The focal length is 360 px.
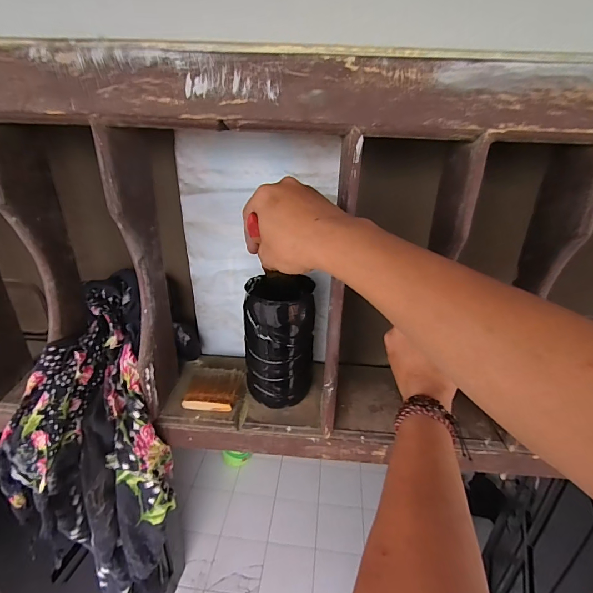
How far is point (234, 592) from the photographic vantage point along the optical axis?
1.971 metres

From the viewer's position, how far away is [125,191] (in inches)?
13.35

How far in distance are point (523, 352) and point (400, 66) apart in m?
0.218

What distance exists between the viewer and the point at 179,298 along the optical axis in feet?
1.641

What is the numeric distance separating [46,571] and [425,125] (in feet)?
4.954

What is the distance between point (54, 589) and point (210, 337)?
3.996 ft

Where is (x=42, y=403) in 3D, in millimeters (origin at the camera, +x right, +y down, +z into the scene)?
(-280, 118, 398)

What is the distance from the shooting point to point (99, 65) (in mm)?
282

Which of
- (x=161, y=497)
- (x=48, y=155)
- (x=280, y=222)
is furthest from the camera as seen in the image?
(x=161, y=497)

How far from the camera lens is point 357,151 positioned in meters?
0.291

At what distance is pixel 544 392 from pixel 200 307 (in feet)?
1.393

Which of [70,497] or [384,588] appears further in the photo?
[70,497]

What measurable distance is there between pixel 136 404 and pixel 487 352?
1.189 ft

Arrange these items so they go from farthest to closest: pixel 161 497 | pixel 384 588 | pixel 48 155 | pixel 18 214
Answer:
pixel 161 497, pixel 48 155, pixel 18 214, pixel 384 588

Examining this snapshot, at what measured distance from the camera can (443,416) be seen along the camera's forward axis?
12.25 inches

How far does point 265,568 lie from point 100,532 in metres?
2.104

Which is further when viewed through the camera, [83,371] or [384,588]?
[83,371]

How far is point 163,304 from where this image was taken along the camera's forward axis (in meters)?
0.431

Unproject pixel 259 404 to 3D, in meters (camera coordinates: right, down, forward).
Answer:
(-0.047, 0.136, 0.455)

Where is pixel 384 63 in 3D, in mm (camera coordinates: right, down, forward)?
(65, -172, 267)

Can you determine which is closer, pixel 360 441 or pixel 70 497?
pixel 360 441

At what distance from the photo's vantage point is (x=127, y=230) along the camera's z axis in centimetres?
35.2

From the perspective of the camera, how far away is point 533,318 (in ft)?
0.622
